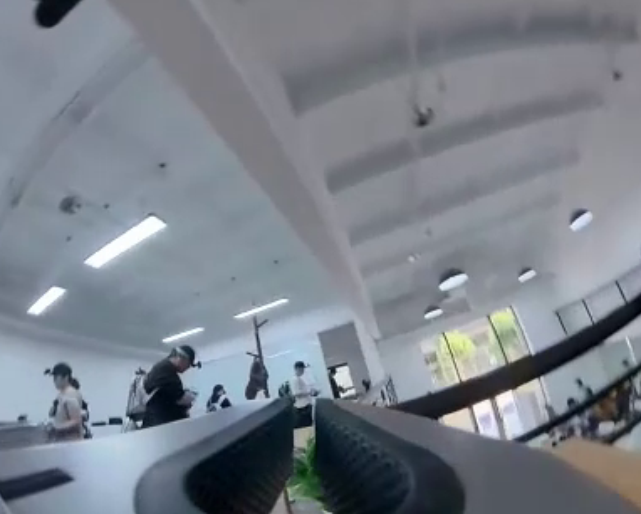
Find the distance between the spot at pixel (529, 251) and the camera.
584.7 cm or so.
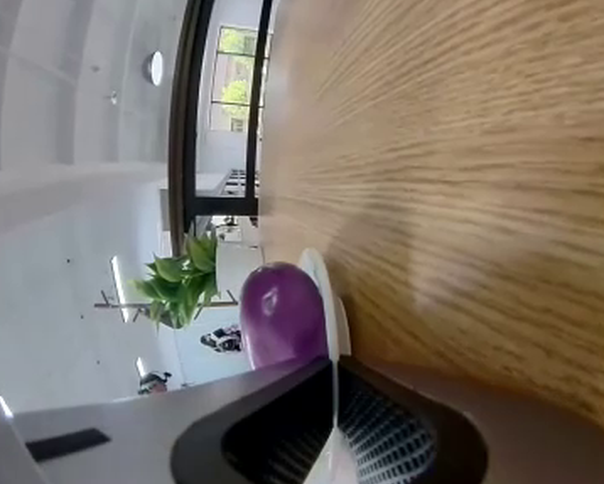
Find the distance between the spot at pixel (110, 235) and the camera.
433.6 cm or so.
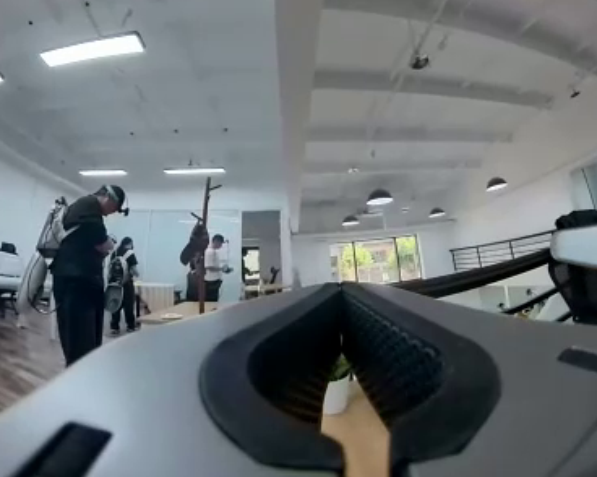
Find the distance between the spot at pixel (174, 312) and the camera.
192.5 cm or so.
